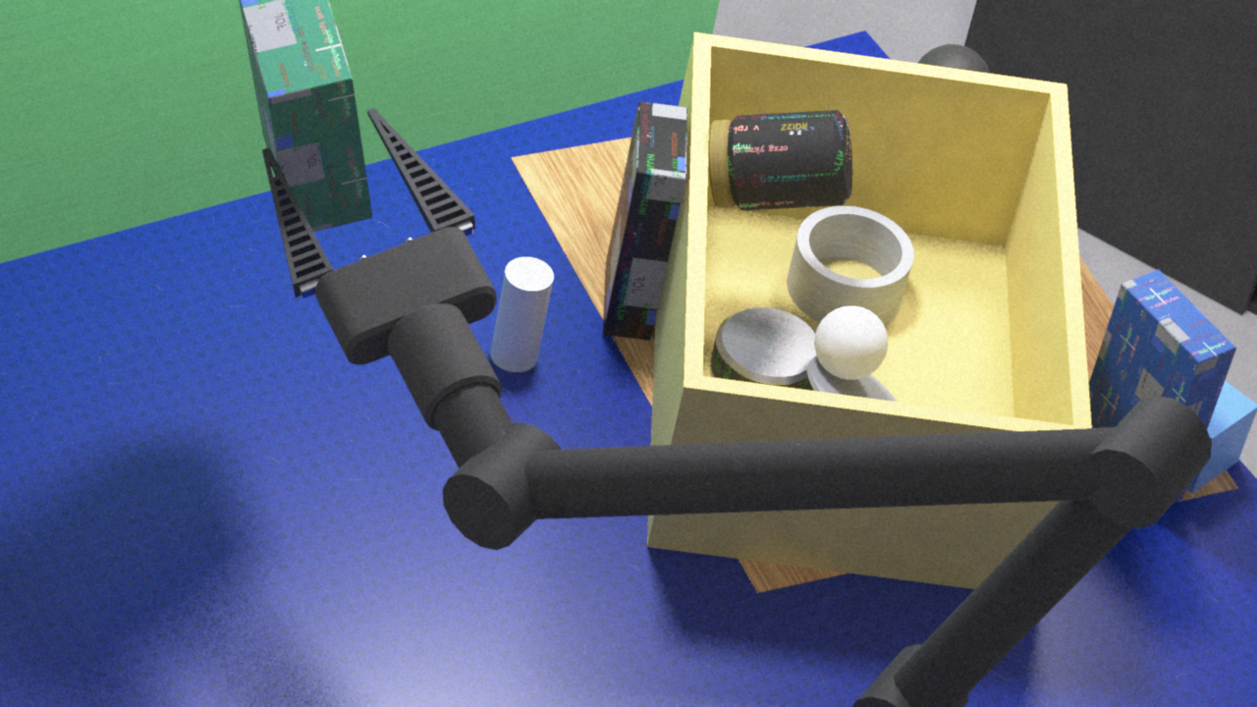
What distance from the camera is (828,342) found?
10.242 ft

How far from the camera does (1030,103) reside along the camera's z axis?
10.633ft

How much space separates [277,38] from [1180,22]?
76.69 inches

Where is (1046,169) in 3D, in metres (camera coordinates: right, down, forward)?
(0.329, -0.145, 3.208)

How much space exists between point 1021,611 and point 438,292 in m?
0.446

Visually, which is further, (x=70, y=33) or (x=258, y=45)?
(x=70, y=33)

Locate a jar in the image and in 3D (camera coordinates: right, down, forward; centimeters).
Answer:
(781, 160), at (11.6, -14.7, 309.9)

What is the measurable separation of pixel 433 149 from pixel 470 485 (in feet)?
2.385

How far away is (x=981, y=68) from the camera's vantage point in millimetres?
3417

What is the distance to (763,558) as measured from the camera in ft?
10.013

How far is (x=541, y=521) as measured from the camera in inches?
120.07

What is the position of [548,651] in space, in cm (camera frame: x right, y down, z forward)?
(-5.8, 21.6, 295.8)

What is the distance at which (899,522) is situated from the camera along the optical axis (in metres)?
3.021

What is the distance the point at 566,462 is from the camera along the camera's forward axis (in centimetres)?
265.3

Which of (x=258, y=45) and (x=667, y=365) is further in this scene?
(x=667, y=365)

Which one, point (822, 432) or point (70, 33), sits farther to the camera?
point (70, 33)

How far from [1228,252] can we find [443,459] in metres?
1.822

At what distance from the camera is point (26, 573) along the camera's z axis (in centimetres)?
293.4
